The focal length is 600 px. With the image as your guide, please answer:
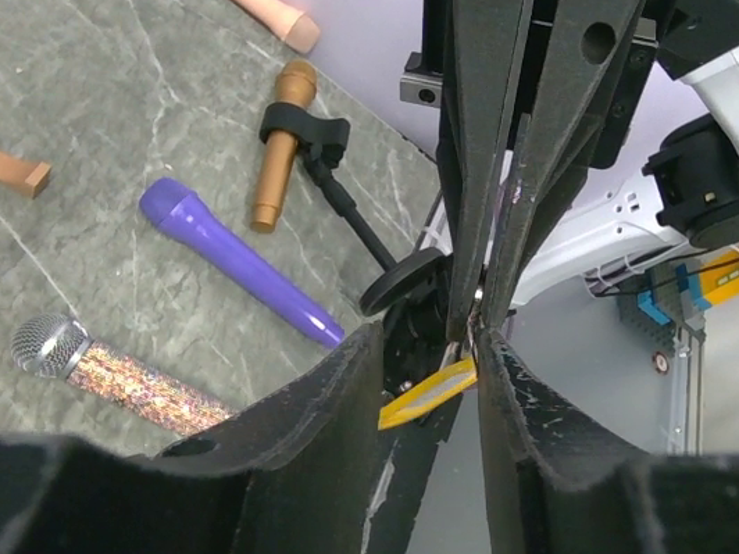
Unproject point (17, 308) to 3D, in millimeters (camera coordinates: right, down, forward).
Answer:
(-284, 26, 531)

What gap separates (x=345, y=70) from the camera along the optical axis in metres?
0.842

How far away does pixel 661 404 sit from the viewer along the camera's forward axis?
0.903m

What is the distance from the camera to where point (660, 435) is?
2.870 ft

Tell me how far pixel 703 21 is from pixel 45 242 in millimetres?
539

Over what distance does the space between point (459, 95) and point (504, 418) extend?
9.2 cm

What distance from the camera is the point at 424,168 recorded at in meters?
0.843

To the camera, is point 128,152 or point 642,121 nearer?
point 128,152

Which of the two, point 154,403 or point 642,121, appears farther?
point 642,121

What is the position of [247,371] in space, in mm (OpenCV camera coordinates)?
(-115, 91, 604)

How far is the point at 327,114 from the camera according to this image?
2.577 feet

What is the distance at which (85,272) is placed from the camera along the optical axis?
568 millimetres

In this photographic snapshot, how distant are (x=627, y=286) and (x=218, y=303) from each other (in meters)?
0.644

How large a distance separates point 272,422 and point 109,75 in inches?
26.08

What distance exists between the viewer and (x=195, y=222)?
595 mm

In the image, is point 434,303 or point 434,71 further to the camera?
point 434,303

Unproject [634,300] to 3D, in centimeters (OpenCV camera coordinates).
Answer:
(44.1, 4.0, 94.9)

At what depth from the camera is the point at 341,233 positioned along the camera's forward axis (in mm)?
725

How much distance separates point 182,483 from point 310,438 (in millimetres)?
36

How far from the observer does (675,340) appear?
974 millimetres

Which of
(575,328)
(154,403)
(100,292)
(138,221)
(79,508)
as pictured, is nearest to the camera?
(79,508)

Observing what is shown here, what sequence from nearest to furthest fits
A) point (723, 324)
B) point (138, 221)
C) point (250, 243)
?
point (138, 221) → point (250, 243) → point (723, 324)

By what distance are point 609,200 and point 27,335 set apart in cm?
47.8
